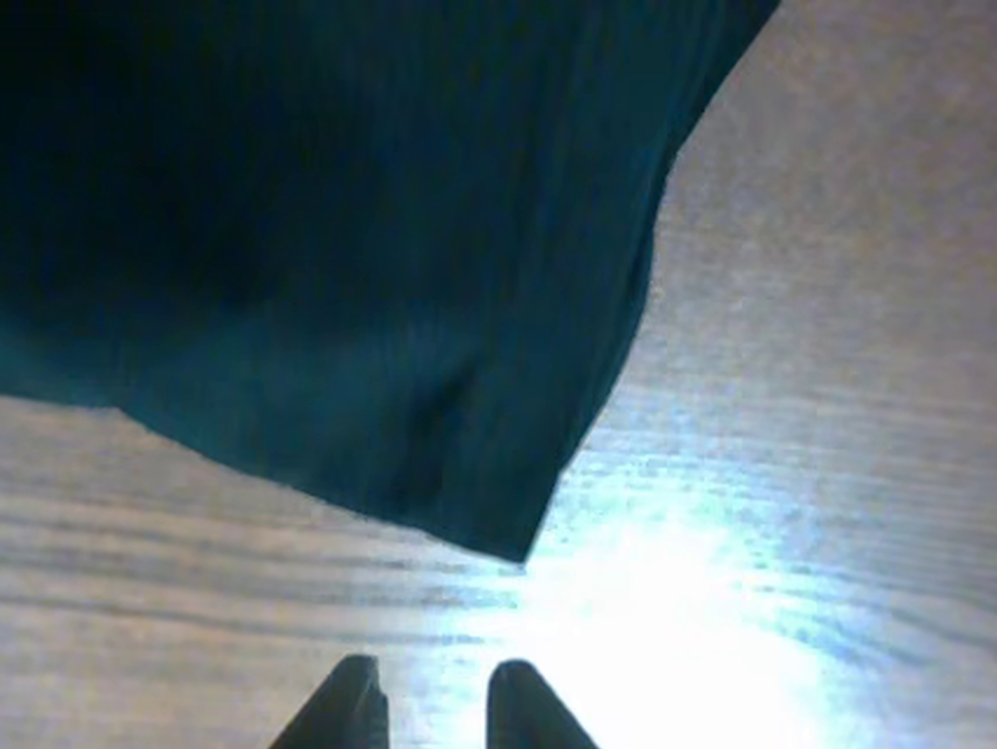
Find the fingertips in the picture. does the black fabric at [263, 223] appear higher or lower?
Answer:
higher
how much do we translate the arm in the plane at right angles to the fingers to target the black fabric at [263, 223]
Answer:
1.4 inches left; 1.7 inches up
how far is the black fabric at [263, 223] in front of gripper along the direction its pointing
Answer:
~3.2 inches
